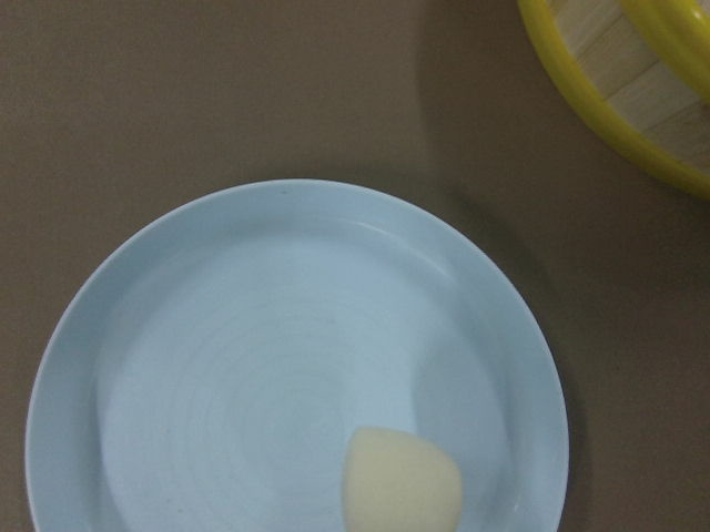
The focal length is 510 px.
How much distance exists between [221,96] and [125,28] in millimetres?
47

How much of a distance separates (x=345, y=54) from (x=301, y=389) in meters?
0.132

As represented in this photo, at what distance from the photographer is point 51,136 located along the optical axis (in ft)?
0.659

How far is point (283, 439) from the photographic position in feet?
0.632

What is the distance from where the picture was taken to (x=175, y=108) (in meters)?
0.202

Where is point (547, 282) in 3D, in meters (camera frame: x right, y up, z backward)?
(0.075, -0.005, -0.201)

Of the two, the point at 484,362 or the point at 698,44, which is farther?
the point at 484,362

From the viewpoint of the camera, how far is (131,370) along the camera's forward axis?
19.2cm

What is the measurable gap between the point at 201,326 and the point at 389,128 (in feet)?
0.348

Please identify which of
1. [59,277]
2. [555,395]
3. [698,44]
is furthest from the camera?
[59,277]

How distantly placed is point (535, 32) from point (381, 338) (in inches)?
5.23

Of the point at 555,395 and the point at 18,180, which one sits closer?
the point at 555,395

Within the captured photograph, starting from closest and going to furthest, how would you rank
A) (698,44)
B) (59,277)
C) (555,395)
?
(698,44) < (555,395) < (59,277)

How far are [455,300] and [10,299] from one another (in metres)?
0.170

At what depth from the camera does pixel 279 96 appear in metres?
0.203

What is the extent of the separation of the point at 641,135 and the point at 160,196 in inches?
7.15

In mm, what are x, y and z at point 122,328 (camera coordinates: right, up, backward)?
(-86, -22, -191)

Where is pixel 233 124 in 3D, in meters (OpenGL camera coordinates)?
(-0.048, 0.057, -0.203)

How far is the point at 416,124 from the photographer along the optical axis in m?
0.204

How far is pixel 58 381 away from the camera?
7.01 inches

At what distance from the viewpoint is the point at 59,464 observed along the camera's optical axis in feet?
0.588

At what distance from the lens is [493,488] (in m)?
0.190
